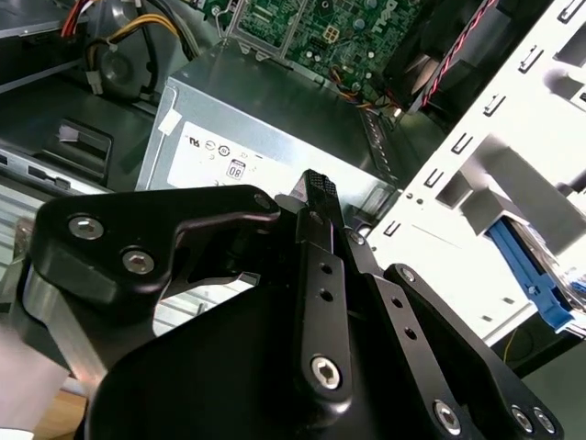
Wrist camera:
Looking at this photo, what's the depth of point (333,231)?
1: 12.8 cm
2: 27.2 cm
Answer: 1
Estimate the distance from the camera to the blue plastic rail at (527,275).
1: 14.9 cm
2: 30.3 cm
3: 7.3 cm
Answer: 2
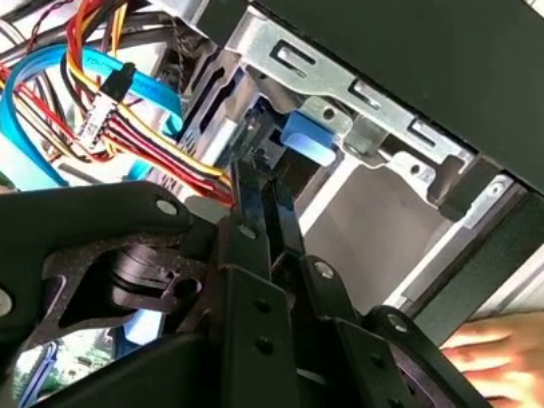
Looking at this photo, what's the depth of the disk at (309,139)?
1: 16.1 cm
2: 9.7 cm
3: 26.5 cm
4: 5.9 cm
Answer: 1
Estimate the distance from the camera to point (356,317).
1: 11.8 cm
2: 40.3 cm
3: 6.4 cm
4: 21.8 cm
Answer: 1
